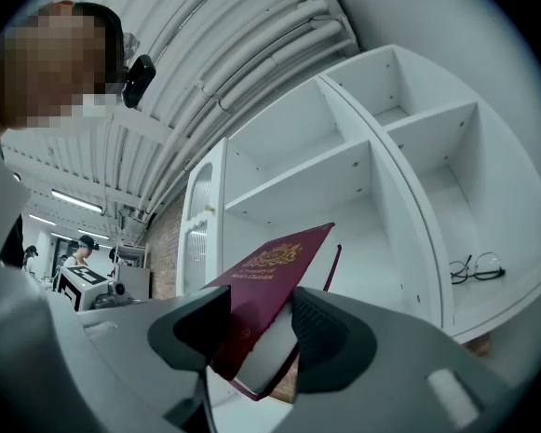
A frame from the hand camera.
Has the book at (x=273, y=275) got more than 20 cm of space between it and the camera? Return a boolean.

False

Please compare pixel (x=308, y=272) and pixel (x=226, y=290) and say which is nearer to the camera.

Pixel (x=226, y=290).

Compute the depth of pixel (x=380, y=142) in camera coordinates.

19.1 cm.

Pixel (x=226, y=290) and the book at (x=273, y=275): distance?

4.3 cm.

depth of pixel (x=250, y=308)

9.2 cm.

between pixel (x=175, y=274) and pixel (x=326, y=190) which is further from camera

Pixel (x=175, y=274).

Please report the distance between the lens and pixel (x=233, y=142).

53.2 cm.

